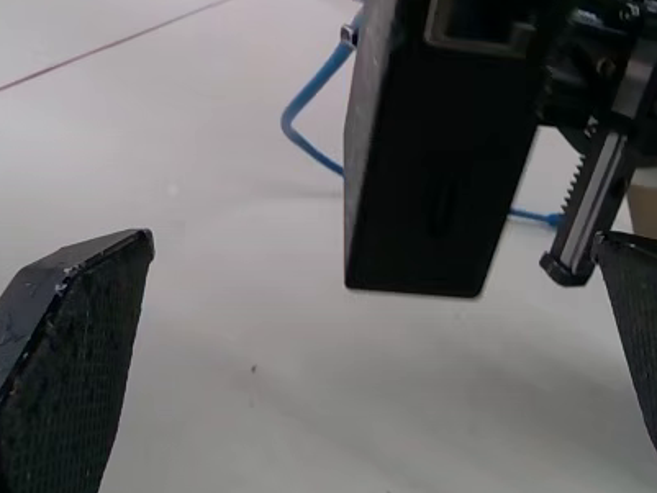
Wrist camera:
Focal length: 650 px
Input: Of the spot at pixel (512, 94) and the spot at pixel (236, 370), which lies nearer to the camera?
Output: spot at pixel (512, 94)
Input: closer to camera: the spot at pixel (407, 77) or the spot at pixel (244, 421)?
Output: spot at pixel (407, 77)
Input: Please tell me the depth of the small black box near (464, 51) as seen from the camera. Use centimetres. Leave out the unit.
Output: 8.9
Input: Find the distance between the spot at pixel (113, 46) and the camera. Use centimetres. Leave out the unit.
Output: 36.0
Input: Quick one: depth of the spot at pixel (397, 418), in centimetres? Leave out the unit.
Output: 25.0
